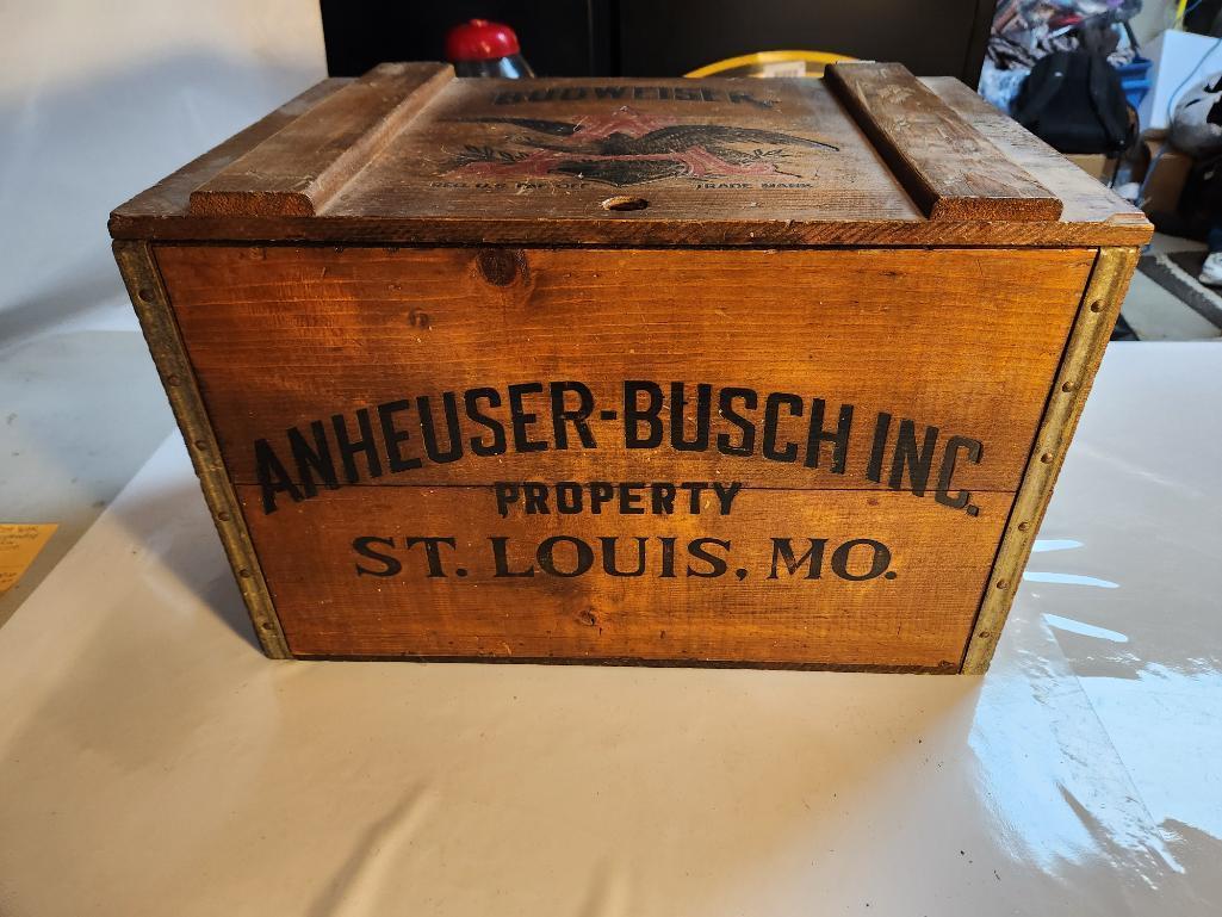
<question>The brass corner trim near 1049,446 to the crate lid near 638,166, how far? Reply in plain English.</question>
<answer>About 9.2 inches apart.</answer>
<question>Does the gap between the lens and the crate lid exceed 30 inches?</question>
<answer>Nope.</answer>
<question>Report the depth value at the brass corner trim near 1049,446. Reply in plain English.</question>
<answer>It's roughly 21.4 inches from the lens.</answer>
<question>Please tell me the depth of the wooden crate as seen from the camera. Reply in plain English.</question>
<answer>20.9 inches or so.</answer>
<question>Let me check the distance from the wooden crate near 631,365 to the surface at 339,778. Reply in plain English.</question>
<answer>My estimate is 9.7 inches.</answer>
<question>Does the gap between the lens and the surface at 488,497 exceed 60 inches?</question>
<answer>Nope.</answer>
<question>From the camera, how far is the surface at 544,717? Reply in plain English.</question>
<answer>Close to 23.7 inches.</answer>
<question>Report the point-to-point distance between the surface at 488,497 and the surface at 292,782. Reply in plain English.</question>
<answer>Close to 6.6 inches.</answer>
